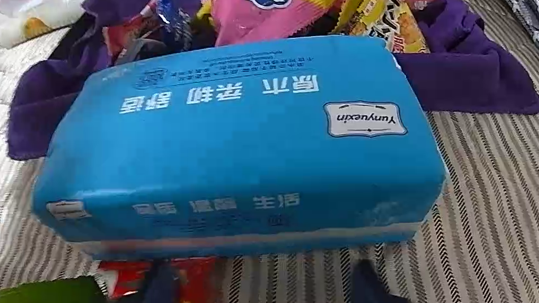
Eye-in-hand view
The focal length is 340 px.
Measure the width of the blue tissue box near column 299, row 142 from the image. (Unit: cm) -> My estimate is 9.0 centimeters.
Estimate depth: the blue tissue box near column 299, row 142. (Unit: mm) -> Looks like 107 millimeters.
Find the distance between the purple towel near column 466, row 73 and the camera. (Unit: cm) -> Approximately 16.3 centimeters.
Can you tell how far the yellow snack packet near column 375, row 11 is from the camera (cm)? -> Somewhere near 16.8 centimeters.
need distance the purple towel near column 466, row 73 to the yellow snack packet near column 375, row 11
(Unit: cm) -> Roughly 6.4 centimeters in a straight line.
